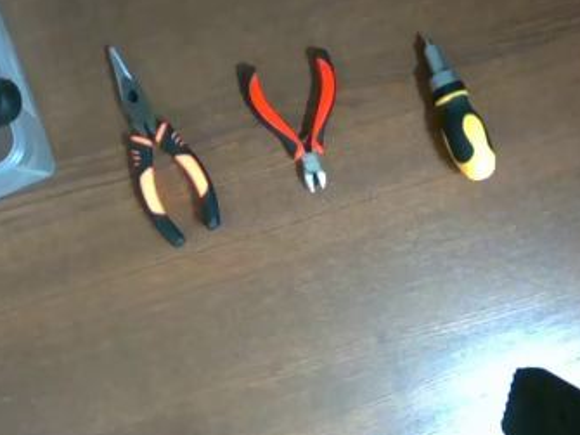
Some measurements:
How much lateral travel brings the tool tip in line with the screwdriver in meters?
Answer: 0.173 m to the right, approximately.
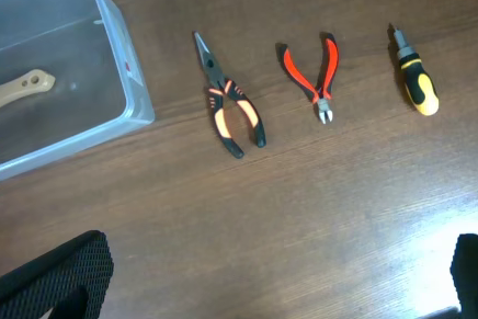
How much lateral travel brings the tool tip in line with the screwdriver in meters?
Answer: 0.163 m to the right, approximately.
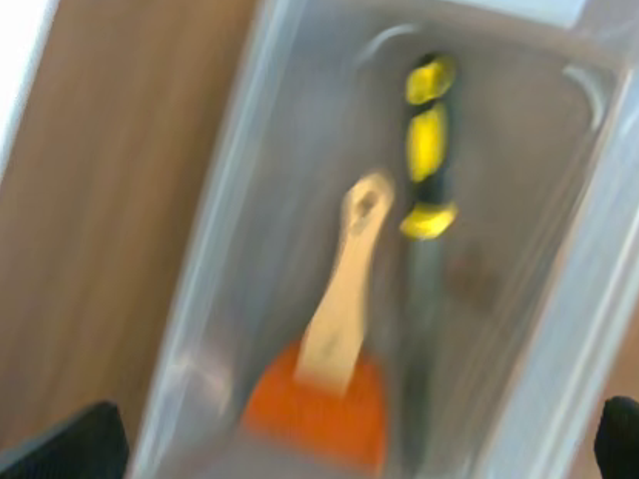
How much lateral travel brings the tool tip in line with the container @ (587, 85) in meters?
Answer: 0.133 m to the right, approximately.
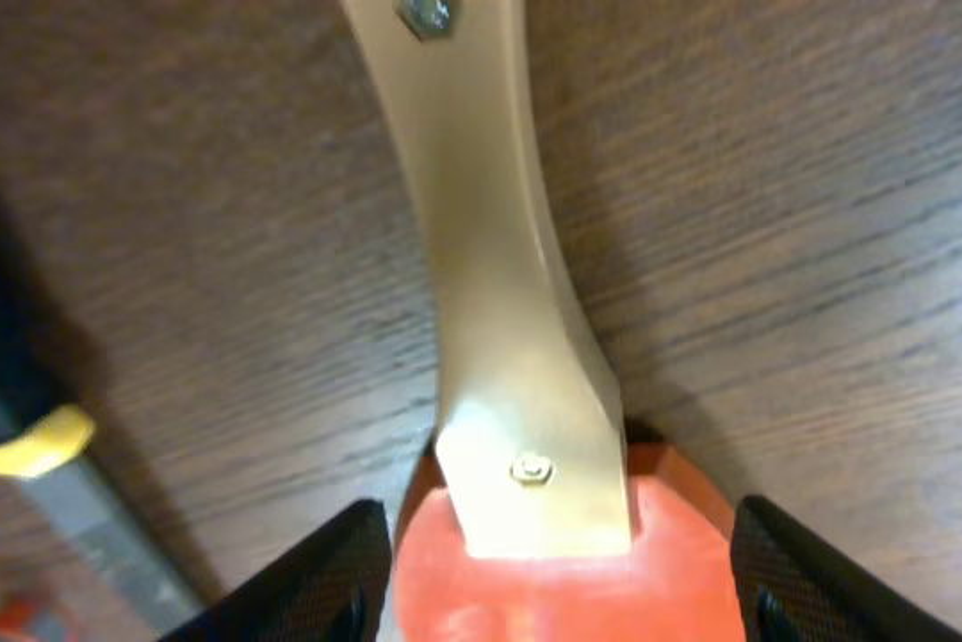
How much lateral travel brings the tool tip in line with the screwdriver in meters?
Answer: 0.106 m to the left, approximately.
